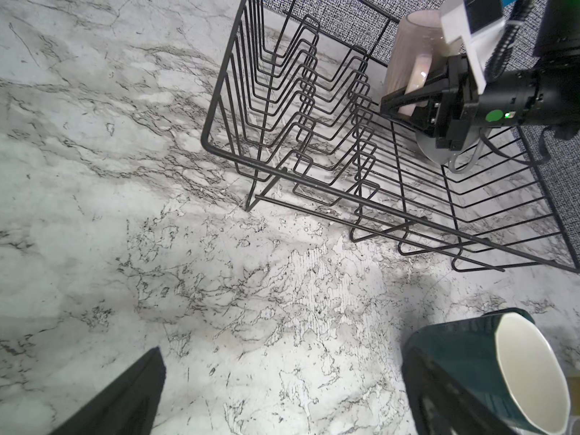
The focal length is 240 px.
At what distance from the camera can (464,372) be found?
0.221m

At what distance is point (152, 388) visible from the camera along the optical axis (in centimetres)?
8.6

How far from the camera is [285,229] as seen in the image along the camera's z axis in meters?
0.299

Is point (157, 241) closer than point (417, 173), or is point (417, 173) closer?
point (157, 241)

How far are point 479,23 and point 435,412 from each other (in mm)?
315

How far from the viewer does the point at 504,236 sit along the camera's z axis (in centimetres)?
48.8

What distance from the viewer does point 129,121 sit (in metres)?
0.273

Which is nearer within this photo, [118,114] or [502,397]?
[502,397]

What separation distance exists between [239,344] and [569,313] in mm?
628

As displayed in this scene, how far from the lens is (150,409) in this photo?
0.278 feet

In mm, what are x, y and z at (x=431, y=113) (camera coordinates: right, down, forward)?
(182, -125, 323)

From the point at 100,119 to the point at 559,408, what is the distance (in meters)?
0.504

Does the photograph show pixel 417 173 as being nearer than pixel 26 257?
No

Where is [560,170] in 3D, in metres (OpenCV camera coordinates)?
(0.712, -0.116, 0.667)

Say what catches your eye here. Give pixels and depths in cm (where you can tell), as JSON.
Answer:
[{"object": "pale pink mug", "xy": [409, 49], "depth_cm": 33.4}, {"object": "dark teal mug", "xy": [469, 358], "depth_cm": 21.9}, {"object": "grey rounded cup", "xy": [430, 152]}]

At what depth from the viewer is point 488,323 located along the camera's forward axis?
8.77 inches

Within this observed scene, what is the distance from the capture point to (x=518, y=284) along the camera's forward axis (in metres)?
0.443

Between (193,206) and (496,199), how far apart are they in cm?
60.8
